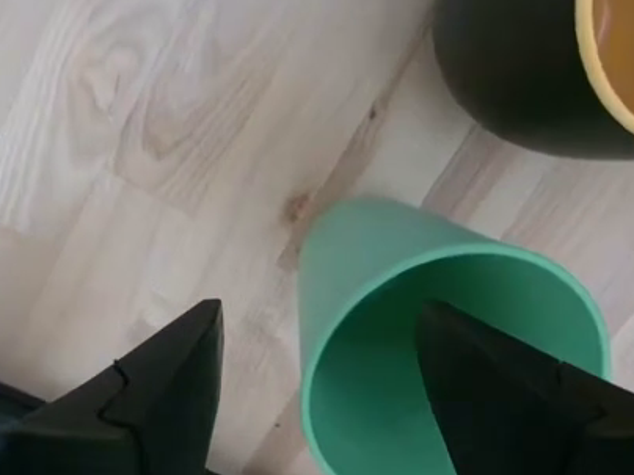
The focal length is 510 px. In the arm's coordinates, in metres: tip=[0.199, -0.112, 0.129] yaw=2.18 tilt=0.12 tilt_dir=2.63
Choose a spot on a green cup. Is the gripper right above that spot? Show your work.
Green cup: pixel (388, 257)
Spot straight below the gripper: (266, 191)
Offset right in the image ≈ 0.023 m
Offset up in the image ≈ 0.005 m (measured parallel to the ground, though from here the point appears below the landing spot)
Image right, in the arm's axes = (cos(yaw), sin(yaw)) = (cos(2.18), sin(2.18)) = (-0.572, 0.820)
Image up, in the arm's axes = (-sin(yaw), cos(yaw)) = (-0.820, -0.572)
Move = offset right × image right + offset up × image up = 0.023 × (-0.572, 0.820) + 0.005 × (-0.820, -0.572) = (-0.017, 0.016) m
Goal = tip + move = (0.199, -0.112) + (-0.017, 0.016) = (0.182, -0.096) m
Length of the move = √((-0.017)² + 0.016²) = 0.023 m
Lined up (within 0.02 m)? 0.023 ≥ 0.02, so no
